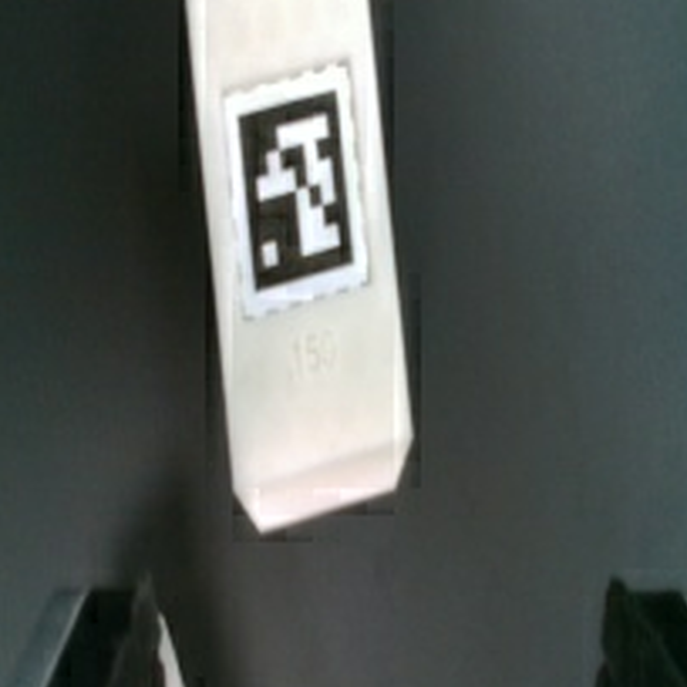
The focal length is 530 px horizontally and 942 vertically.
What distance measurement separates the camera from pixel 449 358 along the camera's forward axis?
13.9 cm

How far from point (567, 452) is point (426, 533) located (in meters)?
0.039

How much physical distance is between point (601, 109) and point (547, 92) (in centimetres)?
1.5

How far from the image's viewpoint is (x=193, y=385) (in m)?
0.136

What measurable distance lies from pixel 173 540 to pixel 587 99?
4.98 inches

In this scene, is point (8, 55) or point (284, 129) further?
point (8, 55)

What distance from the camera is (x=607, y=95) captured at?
0.469 ft

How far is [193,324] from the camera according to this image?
137mm

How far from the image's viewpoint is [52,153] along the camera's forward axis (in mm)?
137

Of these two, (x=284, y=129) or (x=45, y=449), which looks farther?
(x=45, y=449)

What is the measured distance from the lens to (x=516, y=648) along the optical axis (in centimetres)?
13.8

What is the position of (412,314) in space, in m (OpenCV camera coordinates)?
(0.018, -0.004, 0.139)

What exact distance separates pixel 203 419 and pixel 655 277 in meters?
0.121

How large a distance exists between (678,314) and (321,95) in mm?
103

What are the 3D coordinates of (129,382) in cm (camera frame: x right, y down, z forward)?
(-5.4, 0.6, 13.6)

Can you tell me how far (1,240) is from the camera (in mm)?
136

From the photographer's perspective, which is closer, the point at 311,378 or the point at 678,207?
the point at 311,378

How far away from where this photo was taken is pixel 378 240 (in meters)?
0.105

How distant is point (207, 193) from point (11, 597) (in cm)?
8.2

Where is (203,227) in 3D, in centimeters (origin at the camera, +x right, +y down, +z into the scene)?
(-3.6, -1.7, 13.8)

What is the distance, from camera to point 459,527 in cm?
13.8
